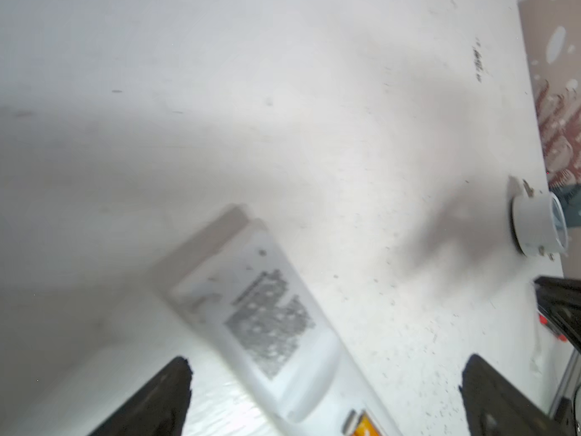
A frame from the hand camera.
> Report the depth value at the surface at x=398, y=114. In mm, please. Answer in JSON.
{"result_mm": 237}
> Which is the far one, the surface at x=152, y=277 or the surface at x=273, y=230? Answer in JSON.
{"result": "surface at x=273, y=230"}
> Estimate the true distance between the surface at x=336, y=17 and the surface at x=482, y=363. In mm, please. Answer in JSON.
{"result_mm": 221}
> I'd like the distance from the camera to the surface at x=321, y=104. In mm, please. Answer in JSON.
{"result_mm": 188}
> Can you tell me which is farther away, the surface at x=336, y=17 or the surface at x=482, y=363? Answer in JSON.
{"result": "surface at x=336, y=17"}
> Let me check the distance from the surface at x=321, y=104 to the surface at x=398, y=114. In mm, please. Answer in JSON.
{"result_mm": 90}
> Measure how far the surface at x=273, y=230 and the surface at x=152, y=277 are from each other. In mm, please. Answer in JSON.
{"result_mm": 60}
